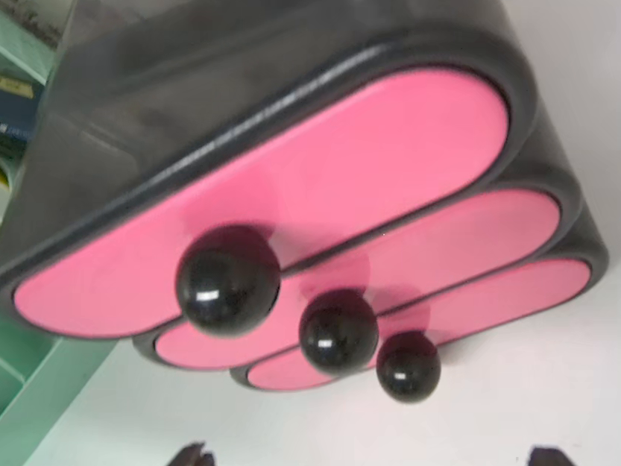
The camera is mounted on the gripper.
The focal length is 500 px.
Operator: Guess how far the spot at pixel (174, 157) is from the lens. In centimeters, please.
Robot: 13.7 cm.
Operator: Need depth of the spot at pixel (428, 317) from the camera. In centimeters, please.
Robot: 22.7 cm.
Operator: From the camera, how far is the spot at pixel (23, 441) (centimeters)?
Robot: 44.3 cm.
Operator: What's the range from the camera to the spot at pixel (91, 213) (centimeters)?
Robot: 15.3 cm.
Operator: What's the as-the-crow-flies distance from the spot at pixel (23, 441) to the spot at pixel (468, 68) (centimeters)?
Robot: 46.4 cm.
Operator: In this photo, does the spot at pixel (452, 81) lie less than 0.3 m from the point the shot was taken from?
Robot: Yes.
